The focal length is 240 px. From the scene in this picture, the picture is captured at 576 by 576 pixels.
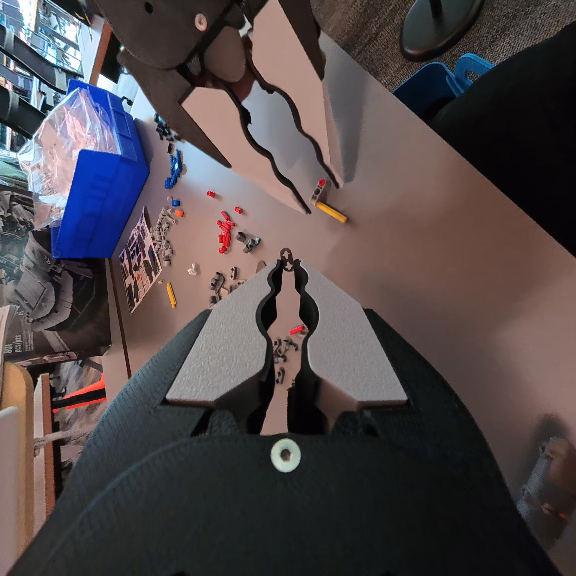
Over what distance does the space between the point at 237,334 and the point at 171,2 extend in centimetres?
15.2

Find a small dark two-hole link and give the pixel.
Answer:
[287, 259]

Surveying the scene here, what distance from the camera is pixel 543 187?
0.23 meters

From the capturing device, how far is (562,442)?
0.11 metres

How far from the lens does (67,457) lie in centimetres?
287.9

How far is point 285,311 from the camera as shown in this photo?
232 millimetres

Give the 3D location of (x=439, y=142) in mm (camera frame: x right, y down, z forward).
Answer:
(97, -93, 155)

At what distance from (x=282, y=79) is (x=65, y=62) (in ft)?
18.63

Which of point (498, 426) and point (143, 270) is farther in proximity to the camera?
point (143, 270)

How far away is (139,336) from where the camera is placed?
45.7cm

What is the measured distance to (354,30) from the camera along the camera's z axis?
1015mm

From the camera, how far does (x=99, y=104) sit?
42.8 centimetres

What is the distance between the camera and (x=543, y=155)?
0.23m

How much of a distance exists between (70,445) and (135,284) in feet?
12.59

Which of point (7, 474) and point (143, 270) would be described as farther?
point (143, 270)

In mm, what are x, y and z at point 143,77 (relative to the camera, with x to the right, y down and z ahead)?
(-76, -111, 127)

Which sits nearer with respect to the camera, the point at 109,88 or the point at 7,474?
the point at 7,474

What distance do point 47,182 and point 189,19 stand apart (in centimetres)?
56.0
